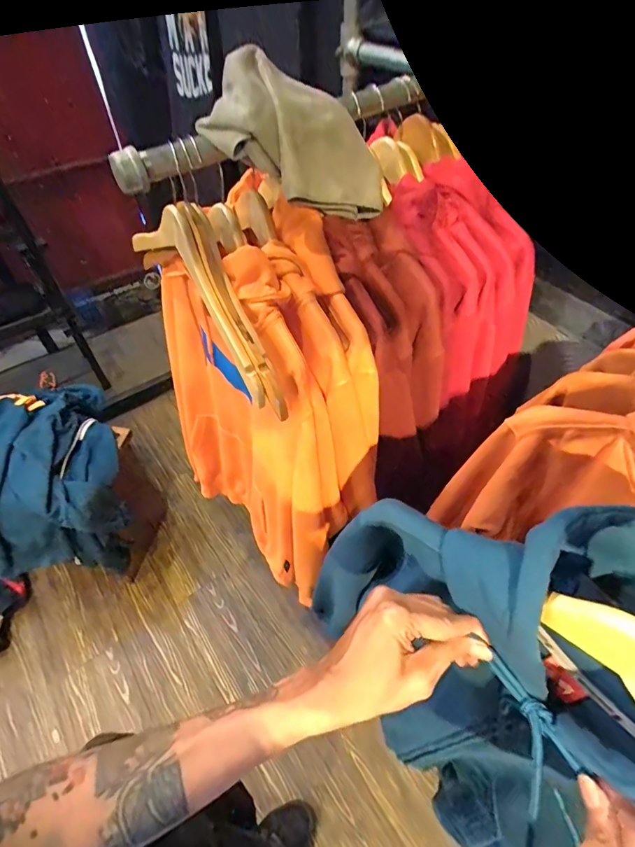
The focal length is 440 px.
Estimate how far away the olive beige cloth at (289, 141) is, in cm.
54.2
